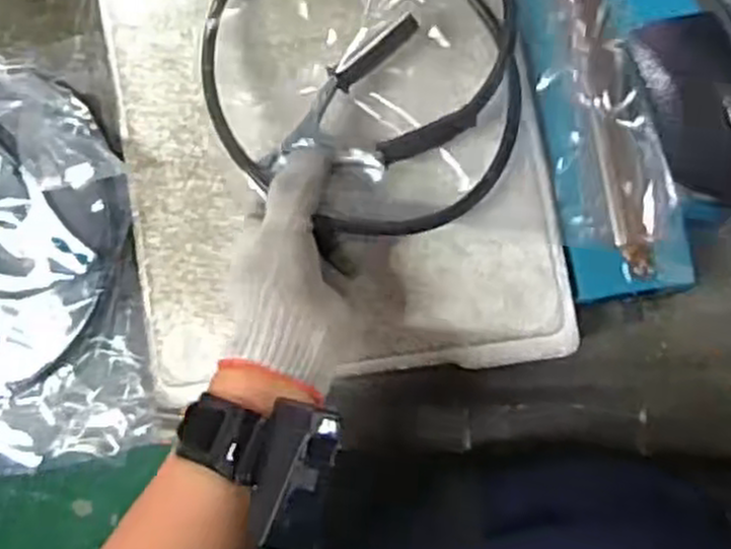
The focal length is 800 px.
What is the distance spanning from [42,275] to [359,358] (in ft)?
0.80

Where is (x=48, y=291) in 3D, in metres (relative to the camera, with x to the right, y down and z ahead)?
(-0.235, 0.012, 0.579)

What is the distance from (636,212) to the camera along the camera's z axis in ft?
1.66

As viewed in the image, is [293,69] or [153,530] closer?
[153,530]

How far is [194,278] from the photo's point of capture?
1.831 feet

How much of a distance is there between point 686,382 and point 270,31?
1.236ft

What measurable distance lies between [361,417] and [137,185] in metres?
0.23

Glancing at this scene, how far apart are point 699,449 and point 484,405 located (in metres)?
0.14

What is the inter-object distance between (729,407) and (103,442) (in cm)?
44.2

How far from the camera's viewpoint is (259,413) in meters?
0.43

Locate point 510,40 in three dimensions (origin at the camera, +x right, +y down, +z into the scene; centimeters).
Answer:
(9.1, -14.9, 50.5)

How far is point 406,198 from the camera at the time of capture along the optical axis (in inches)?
21.21

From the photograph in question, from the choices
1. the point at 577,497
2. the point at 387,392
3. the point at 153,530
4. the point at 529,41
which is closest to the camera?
the point at 153,530

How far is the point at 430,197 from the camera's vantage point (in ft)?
1.77

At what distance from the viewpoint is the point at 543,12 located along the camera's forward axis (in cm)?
52.6

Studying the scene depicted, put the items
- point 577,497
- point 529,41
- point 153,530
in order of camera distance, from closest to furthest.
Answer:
point 153,530 < point 577,497 < point 529,41

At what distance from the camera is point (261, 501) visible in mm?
405

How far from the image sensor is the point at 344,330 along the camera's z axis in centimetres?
54.4

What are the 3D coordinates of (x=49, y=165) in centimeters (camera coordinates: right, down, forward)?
(-22.4, -7.7, 54.4)

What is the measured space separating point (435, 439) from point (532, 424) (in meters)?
0.07

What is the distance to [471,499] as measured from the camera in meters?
0.50

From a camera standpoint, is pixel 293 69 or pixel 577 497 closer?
pixel 577 497
